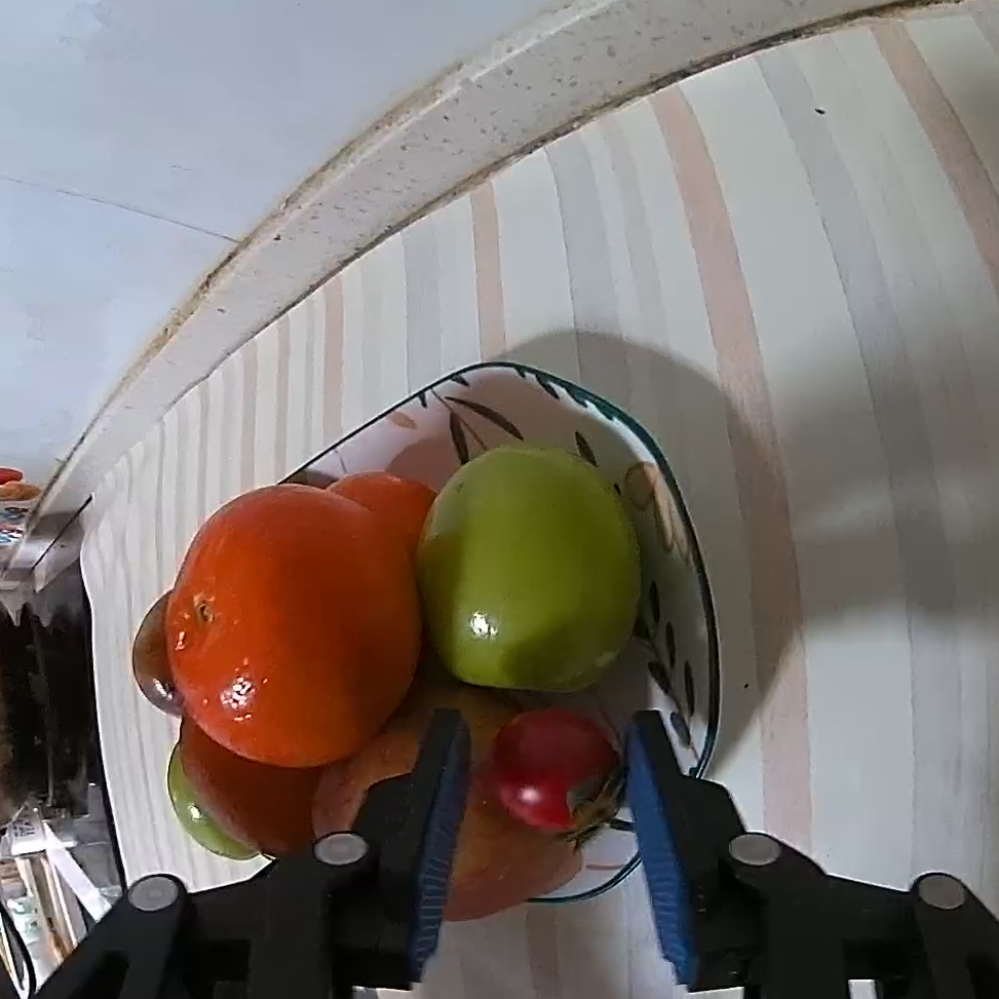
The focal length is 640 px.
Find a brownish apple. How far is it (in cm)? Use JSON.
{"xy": [506, 855], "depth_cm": 13.7}
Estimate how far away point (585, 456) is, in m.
0.176
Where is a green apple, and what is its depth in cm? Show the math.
Location: (529, 577)
Opposite edges: (522, 690), (537, 446)
Apparent span = sqrt((537 - 522)^2 + (690 - 446)^2) = 244 px
Actual span ≈ 5.7 cm
Depth = focal length * actual span / apparent span = 640 * 5.7 / 244 = 15.0 cm
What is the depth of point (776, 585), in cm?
16.0
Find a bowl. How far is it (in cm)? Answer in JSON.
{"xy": [703, 629], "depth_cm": 14.1}
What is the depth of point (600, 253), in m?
0.195
